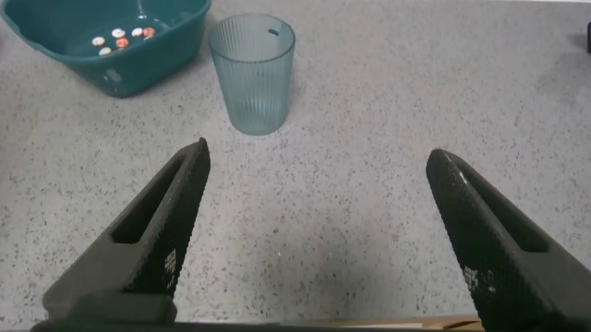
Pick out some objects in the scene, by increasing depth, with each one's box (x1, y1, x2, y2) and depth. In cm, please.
1. clear ribbed cup: [209, 14, 296, 135]; 34.8 cm
2. teal plastic bowl: [0, 0, 211, 97]; 40.2 cm

